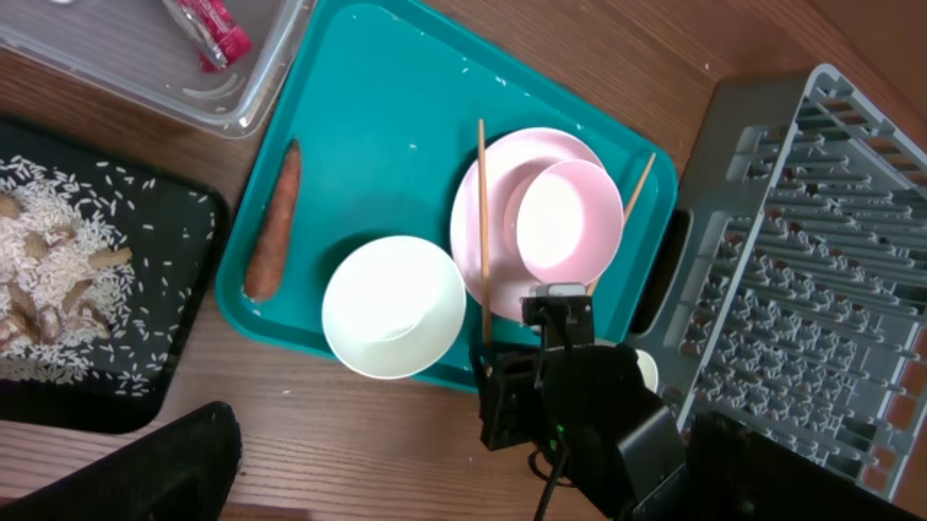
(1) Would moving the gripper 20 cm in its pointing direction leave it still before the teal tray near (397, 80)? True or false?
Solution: True.
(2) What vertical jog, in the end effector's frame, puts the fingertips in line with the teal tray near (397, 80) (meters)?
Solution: up: 0.036
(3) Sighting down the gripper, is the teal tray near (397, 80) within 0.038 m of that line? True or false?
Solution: False.
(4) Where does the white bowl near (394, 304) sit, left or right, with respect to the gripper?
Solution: left
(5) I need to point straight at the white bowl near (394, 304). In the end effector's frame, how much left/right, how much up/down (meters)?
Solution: left: 0.061, down: 0.140
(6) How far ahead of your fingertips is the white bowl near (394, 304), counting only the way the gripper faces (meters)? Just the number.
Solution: 0.279
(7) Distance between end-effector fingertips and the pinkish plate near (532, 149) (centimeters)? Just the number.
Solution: 38.1
